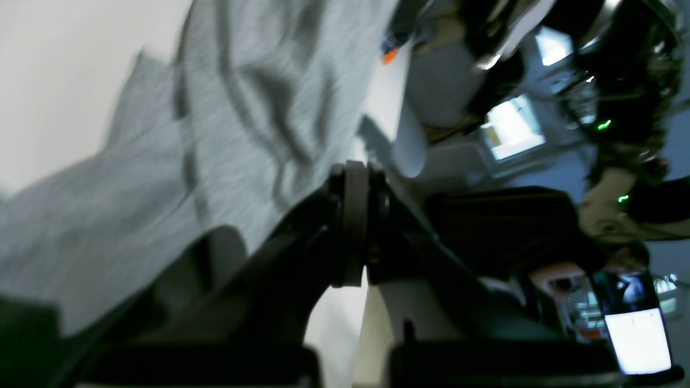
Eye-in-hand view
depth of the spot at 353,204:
0.098 metres
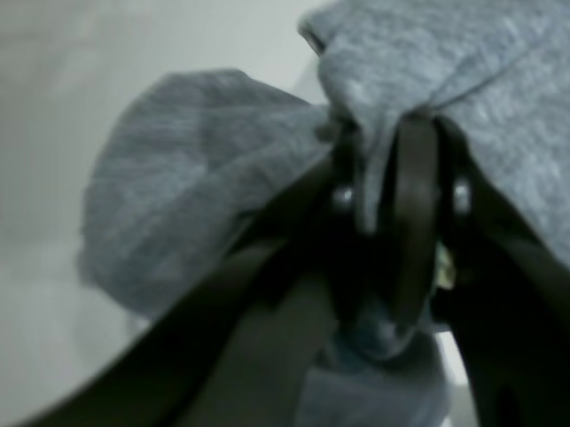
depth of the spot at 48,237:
0.246 metres
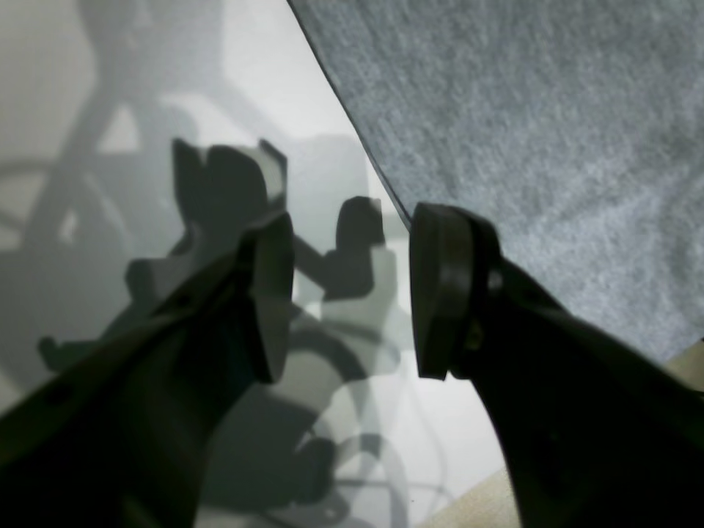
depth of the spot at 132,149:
0.146 metres
